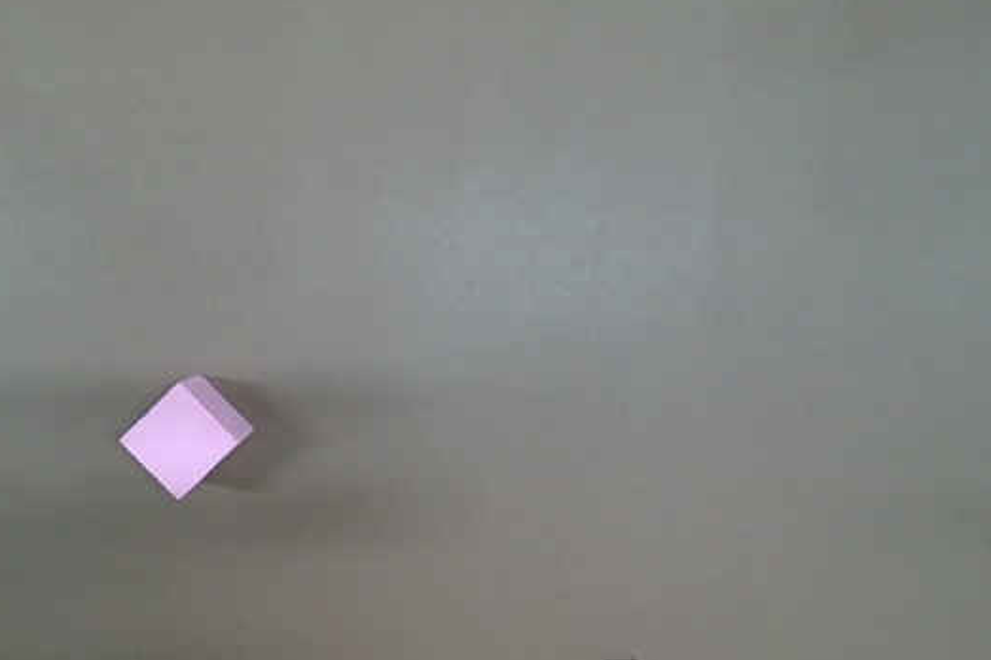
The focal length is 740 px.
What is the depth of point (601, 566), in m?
0.601
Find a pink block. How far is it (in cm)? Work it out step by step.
Pixel: (192, 429)
Edge pixels: (148, 471), (224, 398)
Span in the image = √((224 - 148)² + (471 - 398)²) = 105 px
True span ≈ 7.5 cm
Depth = focal length × true span / span in the image = 740 × 7.5 / 105 = 52.9 cm
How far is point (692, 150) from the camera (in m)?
0.552
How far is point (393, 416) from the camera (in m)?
0.577
